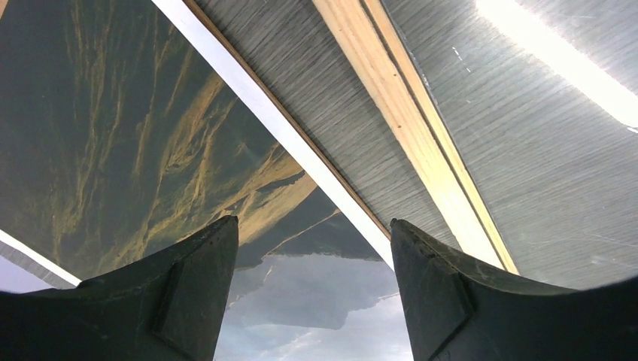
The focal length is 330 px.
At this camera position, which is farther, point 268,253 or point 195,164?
point 268,253

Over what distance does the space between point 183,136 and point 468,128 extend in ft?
0.504

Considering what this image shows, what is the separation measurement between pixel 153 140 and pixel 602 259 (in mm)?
275

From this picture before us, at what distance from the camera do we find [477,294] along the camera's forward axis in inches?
2.75

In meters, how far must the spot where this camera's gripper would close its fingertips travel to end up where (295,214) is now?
0.061

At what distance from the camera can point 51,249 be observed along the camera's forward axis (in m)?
0.289

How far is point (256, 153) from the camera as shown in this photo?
0.186 meters

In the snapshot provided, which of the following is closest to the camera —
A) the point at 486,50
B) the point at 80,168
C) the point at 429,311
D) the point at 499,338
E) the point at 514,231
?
the point at 499,338

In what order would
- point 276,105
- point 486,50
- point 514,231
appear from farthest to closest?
point 514,231 → point 276,105 → point 486,50

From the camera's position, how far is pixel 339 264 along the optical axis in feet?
0.758

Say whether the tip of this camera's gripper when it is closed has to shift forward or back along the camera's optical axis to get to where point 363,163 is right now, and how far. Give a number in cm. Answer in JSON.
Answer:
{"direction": "forward", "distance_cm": 2.9}

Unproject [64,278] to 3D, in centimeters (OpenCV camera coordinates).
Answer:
(-25.2, 9.5, 31.8)

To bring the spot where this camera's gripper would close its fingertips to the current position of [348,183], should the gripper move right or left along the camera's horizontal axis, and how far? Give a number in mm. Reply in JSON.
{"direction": "right", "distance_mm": 20}

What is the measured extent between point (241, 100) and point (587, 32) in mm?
151

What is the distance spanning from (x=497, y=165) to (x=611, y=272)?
11.0cm

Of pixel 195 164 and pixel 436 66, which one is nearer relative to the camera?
pixel 436 66

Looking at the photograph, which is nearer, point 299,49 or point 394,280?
point 299,49

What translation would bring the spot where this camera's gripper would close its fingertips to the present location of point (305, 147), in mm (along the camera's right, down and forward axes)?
(-5, -37, 26)

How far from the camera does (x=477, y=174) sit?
171 millimetres

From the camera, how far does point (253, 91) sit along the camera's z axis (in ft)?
0.531

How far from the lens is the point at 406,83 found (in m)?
0.148

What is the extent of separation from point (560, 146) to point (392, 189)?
83 mm

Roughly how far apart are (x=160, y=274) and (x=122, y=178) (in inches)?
6.59

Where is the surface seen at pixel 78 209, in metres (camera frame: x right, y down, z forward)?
(-0.184, 0.021, 0.247)

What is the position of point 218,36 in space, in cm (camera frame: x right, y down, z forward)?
(-4.6, -6.7, 14.9)

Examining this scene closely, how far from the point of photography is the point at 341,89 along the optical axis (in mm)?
156

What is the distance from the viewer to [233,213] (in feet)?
0.717
